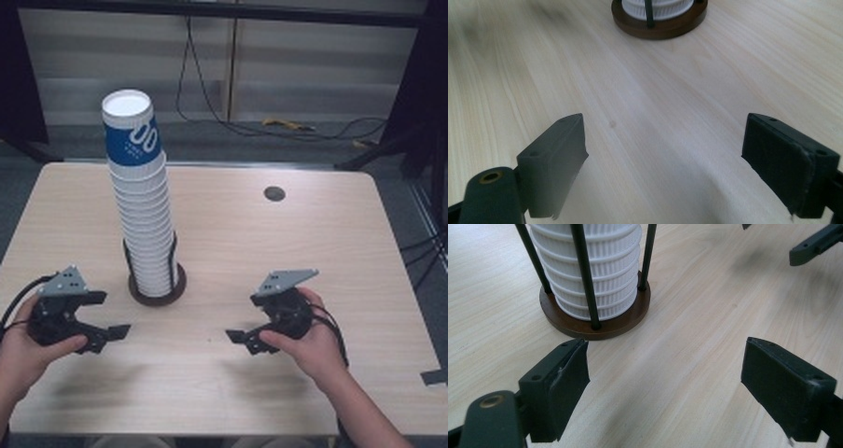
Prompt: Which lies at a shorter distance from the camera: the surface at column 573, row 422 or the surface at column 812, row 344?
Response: The surface at column 573, row 422

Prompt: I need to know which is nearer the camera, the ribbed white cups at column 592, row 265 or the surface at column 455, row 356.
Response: The ribbed white cups at column 592, row 265

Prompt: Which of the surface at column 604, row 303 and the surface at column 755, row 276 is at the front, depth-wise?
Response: The surface at column 604, row 303

